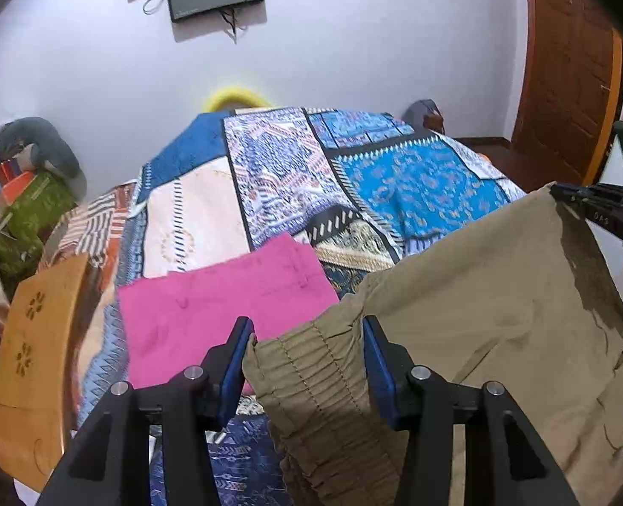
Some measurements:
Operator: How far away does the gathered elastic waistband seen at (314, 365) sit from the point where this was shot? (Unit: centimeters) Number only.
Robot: 10.2
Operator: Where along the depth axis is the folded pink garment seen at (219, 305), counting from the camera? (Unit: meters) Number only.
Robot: 0.287
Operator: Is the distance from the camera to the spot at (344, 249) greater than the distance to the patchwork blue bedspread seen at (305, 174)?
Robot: no
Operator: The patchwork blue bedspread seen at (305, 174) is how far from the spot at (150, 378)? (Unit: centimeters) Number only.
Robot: 35.8
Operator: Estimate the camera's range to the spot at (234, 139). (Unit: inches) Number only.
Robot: 16.5
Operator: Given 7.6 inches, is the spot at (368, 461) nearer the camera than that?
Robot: yes
